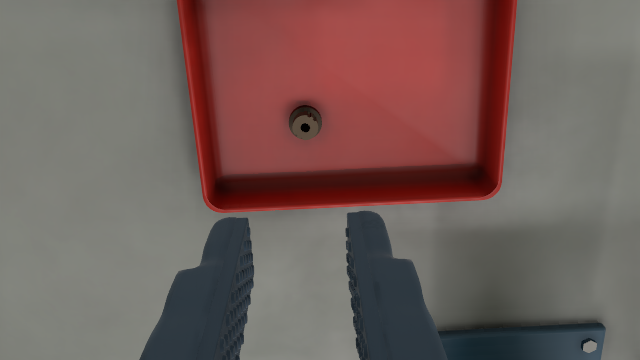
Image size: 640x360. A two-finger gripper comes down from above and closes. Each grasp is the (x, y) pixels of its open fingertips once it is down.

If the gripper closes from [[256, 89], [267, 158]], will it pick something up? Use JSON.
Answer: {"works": false, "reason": "misses"}

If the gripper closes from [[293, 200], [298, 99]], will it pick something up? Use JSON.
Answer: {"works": false, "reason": "blocked"}

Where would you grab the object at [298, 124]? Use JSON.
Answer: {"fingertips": [[269, 118], [340, 121]]}

